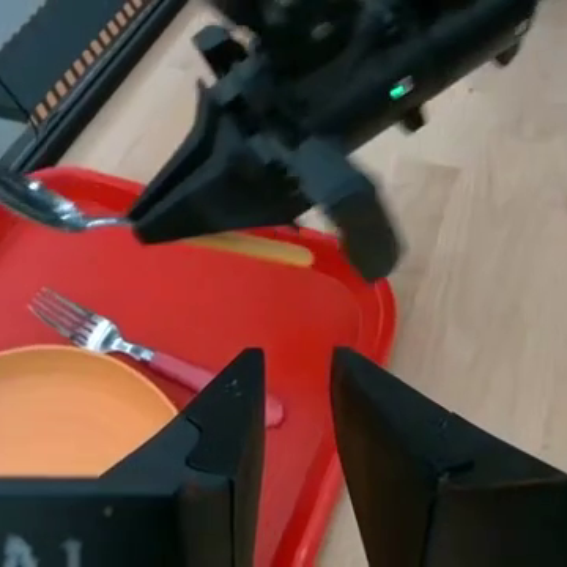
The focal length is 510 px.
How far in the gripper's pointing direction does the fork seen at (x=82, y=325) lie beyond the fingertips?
0.256 meters.
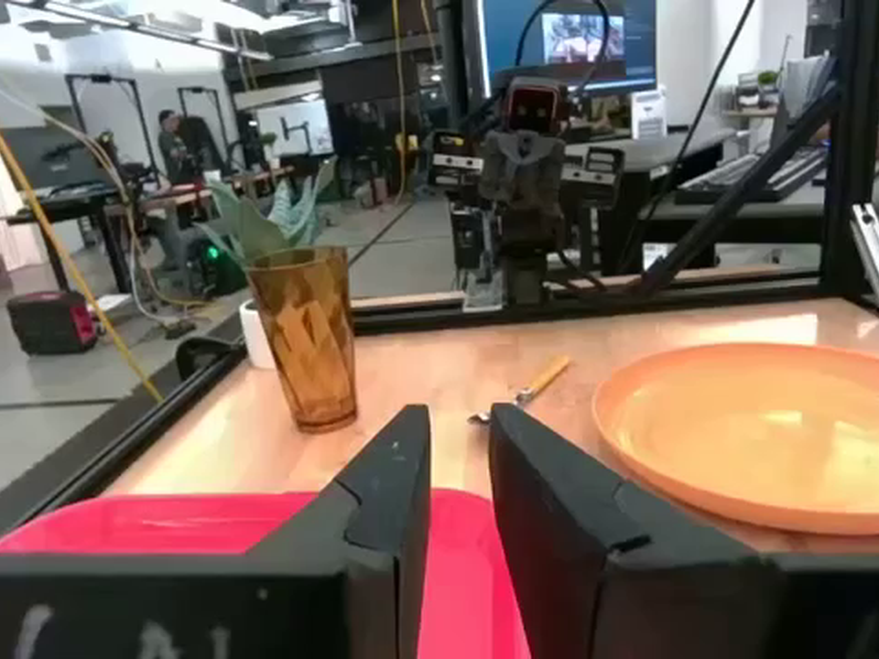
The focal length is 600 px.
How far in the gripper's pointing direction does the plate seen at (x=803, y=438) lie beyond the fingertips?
0.290 meters.
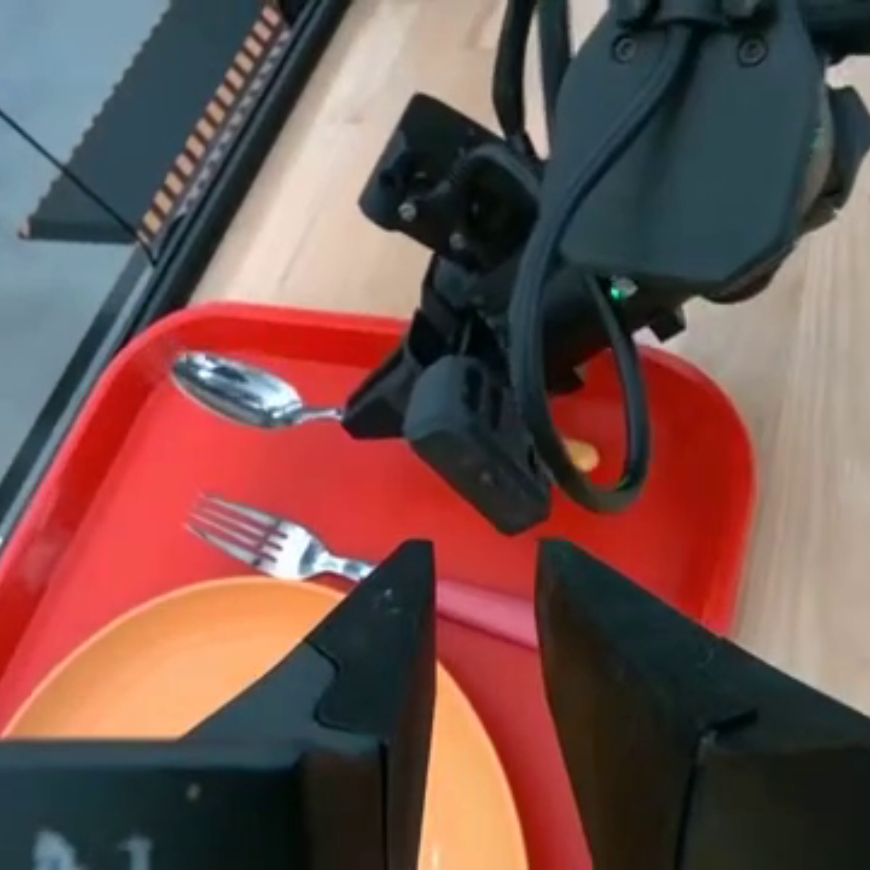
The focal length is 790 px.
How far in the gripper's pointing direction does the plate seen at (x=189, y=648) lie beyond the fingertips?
0.206 meters.
